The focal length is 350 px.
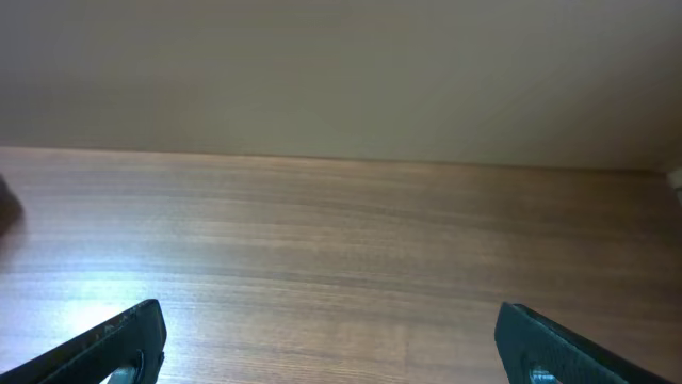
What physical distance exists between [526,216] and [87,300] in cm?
70.3

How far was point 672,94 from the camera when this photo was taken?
458 millimetres

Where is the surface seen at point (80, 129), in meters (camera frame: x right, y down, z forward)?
(-0.448, -0.107, 0.596)

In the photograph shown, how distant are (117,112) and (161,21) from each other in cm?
22.4

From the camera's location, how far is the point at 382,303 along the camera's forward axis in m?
0.50

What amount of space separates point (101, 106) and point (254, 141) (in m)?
0.24

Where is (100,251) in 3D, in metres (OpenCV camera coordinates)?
(-0.379, 0.096, 0.548)

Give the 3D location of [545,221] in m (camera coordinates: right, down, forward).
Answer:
(0.347, 0.051, 0.575)

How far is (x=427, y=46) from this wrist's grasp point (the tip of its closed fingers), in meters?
0.39

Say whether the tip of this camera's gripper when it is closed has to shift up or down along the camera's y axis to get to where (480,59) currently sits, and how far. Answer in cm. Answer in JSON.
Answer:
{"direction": "up", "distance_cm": 19.7}

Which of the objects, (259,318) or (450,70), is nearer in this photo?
(450,70)

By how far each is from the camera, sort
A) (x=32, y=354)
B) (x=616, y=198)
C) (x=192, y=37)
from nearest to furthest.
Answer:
(x=192, y=37) < (x=32, y=354) < (x=616, y=198)

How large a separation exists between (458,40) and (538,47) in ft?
0.31

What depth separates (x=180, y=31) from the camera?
41.0cm

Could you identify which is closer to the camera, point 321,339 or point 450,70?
point 450,70

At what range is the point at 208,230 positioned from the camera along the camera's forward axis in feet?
1.86

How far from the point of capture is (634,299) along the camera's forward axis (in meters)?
0.51

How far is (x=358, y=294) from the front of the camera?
20.11 inches

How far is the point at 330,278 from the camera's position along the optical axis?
20.61 inches

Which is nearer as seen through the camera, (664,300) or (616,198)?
(664,300)

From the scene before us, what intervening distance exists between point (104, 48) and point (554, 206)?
718 millimetres

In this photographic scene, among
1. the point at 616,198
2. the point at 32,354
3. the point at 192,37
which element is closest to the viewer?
the point at 192,37

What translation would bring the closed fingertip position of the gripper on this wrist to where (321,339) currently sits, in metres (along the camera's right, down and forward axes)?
(-0.022, 0.172, 0.384)

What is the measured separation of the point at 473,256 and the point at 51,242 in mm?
679

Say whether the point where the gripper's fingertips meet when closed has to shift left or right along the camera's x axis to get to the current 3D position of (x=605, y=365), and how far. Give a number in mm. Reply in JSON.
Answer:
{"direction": "right", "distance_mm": 48}

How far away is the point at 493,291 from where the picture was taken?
1.685 feet

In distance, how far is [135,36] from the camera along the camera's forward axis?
0.42m
